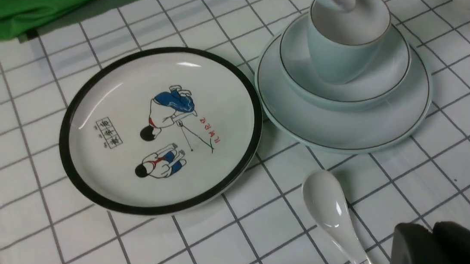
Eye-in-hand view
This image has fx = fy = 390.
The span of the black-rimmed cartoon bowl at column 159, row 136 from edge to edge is 18.5 centimetres.
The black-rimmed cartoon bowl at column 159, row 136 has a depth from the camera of 37.9 centimetres.
